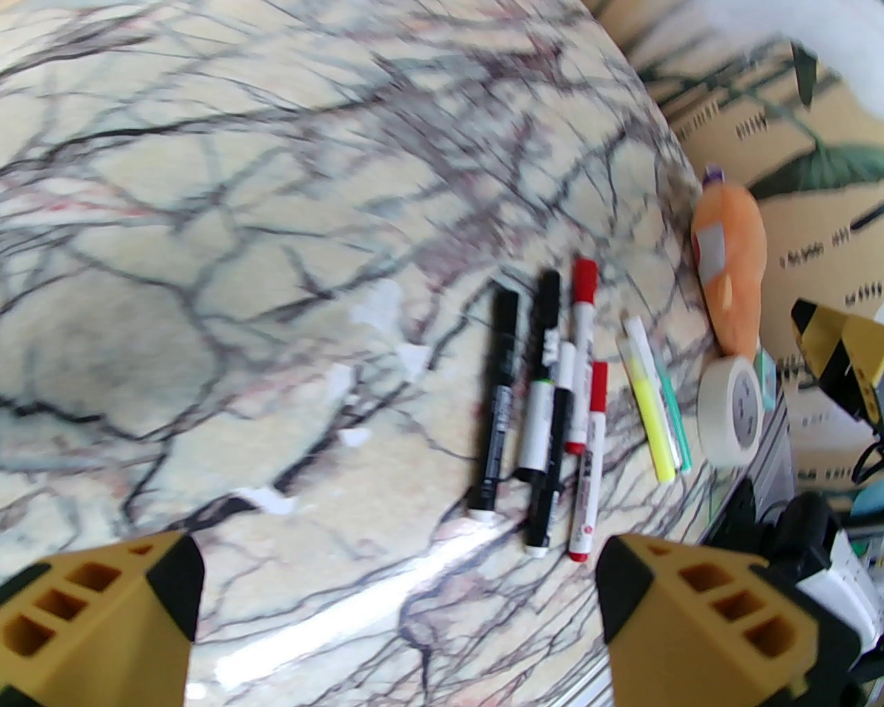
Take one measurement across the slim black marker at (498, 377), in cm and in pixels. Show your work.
True size ≈ 14.5 cm
Edges: (482, 520), (509, 291)
Size in pixels = √((509 - 482)² + (520 - 291)²) = 231 px
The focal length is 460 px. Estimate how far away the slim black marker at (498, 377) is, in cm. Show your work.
Distance = focal length · true size / size in pixels = 460 · 14.5 / 231 = 28.9 cm
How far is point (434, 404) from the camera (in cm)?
26.3
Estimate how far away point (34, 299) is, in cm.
17.9
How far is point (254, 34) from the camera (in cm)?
26.3
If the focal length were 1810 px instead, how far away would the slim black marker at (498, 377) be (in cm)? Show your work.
Distance = focal length · true size / size in pixels = 1810 · 14.5 / 231 = 113.6 cm
